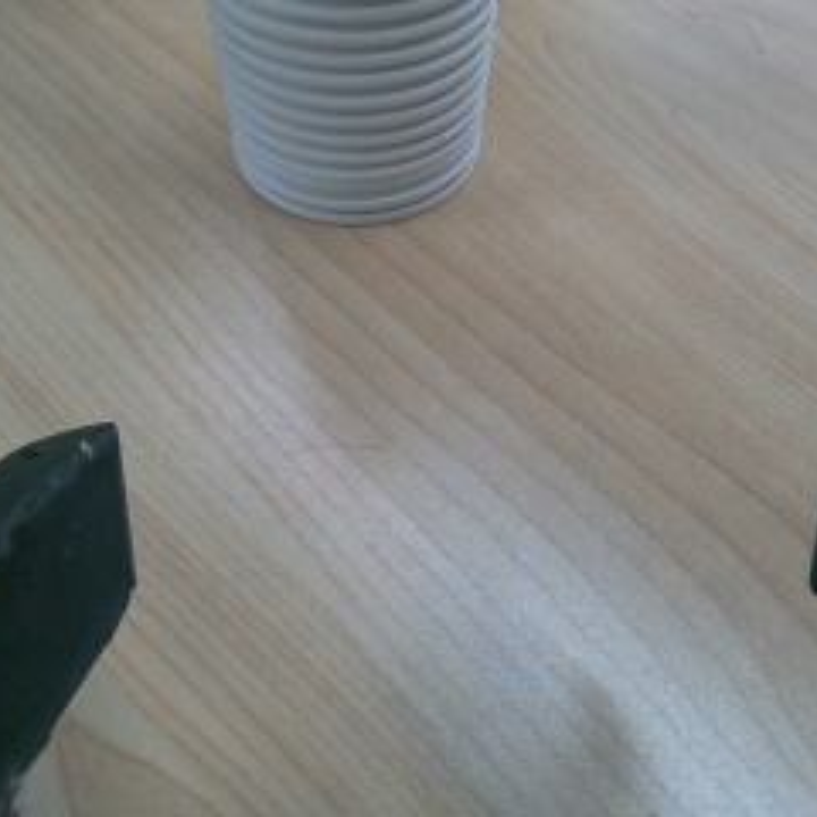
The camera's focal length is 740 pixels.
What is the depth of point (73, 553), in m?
0.08
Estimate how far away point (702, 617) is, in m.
0.15
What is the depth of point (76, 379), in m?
0.18
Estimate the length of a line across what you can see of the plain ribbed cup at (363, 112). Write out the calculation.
Actual size: about 6.6 cm
Endpoints: (229, 112), (481, 112)
Size in the image = 481 - 229 = 252 px
